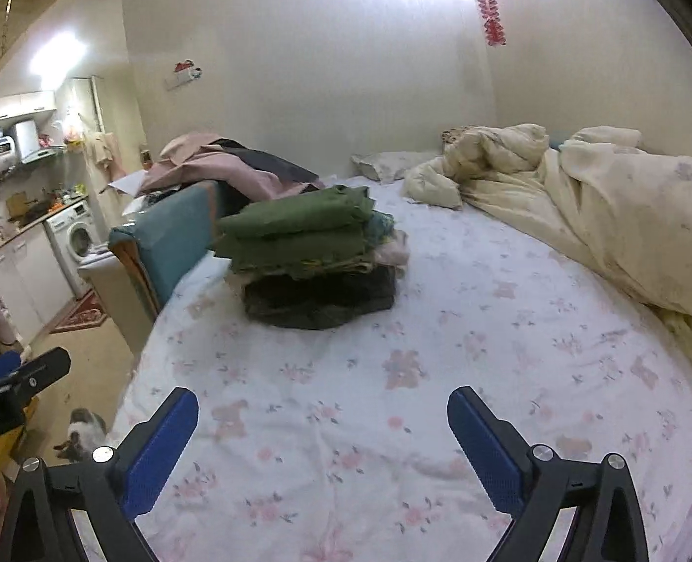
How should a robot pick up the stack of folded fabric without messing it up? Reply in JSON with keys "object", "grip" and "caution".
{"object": "stack of folded fabric", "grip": "support it from underneath, or lift one folded layer at a time", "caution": "keep it level and move slowly so the layers don't slide or unfold"}
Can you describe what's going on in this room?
A wide surface covered with a pale floral and bear-print sheet fills most of the view, with a pile of folded dark and green fabric on it and a rumpled cream quilt at the right. On the left, beyond a blue-green piece of furniture draped with cloth, there is a kitchen area with white cabinets and a washing machine. Two black and blue gripper fingers reach in from the bottom, and a small furry animal seems to be on the floor at the lower left.
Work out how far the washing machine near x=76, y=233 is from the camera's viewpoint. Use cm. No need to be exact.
About 193 cm.
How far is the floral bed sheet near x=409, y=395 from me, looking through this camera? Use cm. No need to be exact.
Depth: 36 cm.
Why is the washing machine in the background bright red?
It's actually white.
